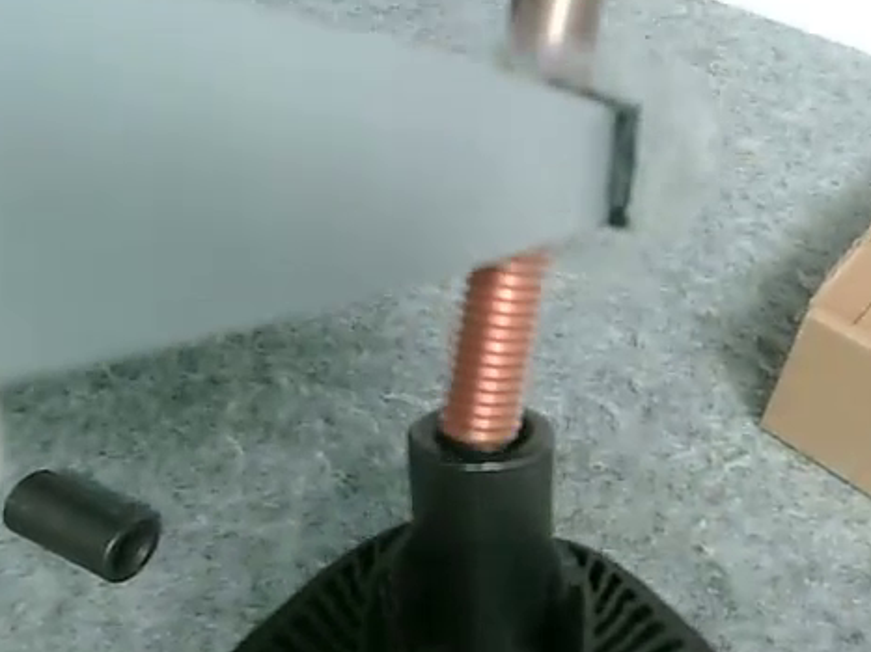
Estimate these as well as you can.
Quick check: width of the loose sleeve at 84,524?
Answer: I'd put it at 0.020 metres.
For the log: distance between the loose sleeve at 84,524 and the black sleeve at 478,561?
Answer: It comes to 0.150 metres.
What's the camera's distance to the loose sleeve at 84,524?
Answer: Its depth is about 0.204 metres.
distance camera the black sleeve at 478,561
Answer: Depth: 0.095 metres.
